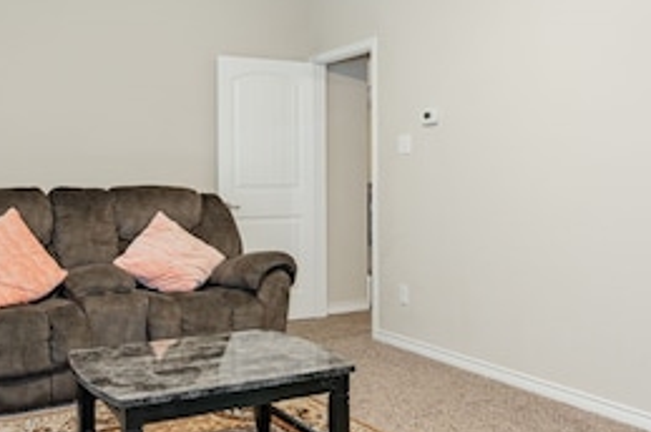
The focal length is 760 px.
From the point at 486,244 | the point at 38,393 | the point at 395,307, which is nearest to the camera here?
the point at 38,393

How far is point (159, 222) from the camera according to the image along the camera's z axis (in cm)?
458

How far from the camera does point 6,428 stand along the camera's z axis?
10.8 ft

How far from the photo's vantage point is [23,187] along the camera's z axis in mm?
4741

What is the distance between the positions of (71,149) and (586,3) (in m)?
3.27

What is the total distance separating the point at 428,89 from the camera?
465 cm

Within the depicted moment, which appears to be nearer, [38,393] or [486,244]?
[38,393]

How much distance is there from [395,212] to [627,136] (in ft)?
6.04

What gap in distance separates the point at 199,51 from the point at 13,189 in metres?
1.70

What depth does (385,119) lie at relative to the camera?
5047mm

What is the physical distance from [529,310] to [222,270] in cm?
167

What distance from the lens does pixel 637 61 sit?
11.0ft

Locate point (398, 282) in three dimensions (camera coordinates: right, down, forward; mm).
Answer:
(468, 423, 4992)

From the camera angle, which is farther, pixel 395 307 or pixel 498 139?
pixel 395 307

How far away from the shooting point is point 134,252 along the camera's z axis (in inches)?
172

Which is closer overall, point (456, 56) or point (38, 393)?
point (38, 393)

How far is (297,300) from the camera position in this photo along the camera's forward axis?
5690 mm

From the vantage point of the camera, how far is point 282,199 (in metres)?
5.65

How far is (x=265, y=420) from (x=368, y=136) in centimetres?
347

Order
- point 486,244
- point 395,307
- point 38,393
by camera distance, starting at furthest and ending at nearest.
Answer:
point 395,307
point 486,244
point 38,393

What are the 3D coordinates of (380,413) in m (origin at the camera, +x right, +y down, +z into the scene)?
(0.25, 0.90, 3.57)

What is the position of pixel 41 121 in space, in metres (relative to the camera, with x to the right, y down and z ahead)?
(-1.84, -0.61, 4.87)

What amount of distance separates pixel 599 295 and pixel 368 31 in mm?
2479
